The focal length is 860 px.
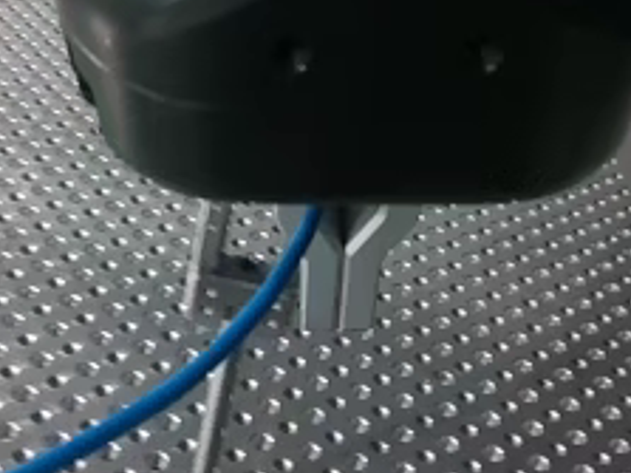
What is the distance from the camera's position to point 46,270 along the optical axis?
411 millimetres

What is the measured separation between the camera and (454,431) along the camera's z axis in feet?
1.249

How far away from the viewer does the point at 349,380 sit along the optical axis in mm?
392

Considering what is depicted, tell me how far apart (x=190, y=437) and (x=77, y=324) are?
0.264 ft

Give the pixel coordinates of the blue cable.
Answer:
[134, 414]

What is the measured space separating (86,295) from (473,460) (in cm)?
19.1

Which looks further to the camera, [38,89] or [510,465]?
[38,89]

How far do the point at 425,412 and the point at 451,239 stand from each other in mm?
140

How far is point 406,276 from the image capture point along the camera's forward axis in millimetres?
464

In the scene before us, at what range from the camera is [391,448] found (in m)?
0.365

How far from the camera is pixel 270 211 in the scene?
0.485 m

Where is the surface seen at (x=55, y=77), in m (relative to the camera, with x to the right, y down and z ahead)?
(-0.170, -0.103, 0.558)

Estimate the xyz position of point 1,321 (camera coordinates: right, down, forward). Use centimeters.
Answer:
(-14.0, 3.8, 37.7)

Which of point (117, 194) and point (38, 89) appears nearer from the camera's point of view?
point (117, 194)

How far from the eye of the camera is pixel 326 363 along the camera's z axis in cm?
39.8

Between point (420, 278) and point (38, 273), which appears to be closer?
point (38, 273)

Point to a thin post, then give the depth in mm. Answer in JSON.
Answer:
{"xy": [207, 446], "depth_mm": 291}

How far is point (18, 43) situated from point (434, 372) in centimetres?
37.0

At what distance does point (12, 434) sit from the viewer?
33.5cm
